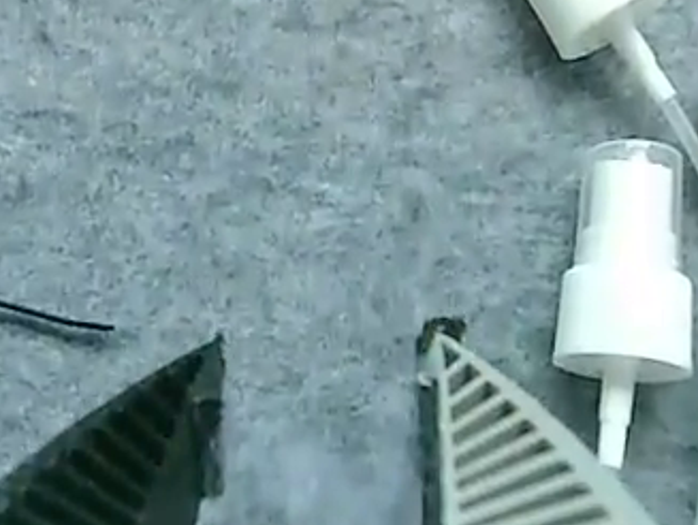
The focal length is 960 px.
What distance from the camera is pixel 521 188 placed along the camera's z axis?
0.639ft

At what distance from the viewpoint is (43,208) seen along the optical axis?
19.3 centimetres

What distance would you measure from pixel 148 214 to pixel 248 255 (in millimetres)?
22

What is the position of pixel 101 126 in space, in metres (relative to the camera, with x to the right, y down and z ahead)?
(-0.052, -0.028, 0.197)

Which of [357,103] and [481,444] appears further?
[357,103]

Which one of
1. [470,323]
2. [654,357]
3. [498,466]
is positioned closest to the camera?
[498,466]

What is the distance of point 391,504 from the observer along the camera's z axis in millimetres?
180

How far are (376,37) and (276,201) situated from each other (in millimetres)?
41

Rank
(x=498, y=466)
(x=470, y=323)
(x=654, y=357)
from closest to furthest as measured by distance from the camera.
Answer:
(x=498, y=466) → (x=654, y=357) → (x=470, y=323)

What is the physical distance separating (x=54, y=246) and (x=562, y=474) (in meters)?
0.120

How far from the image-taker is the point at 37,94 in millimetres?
199

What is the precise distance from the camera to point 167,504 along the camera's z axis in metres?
0.115

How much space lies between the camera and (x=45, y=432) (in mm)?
183

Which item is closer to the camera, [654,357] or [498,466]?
[498,466]

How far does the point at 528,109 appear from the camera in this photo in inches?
7.82

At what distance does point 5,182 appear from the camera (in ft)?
0.638

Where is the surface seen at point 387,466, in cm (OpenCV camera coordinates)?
(0.7, 3.8, 18.2)

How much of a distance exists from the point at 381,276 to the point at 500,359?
27 mm

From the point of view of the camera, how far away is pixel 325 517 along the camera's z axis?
0.589 feet

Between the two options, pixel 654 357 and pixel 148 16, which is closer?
pixel 654 357

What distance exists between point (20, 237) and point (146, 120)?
3.6 cm

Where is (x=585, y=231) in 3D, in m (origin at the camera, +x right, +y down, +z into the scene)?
(0.043, -0.006, 0.180)
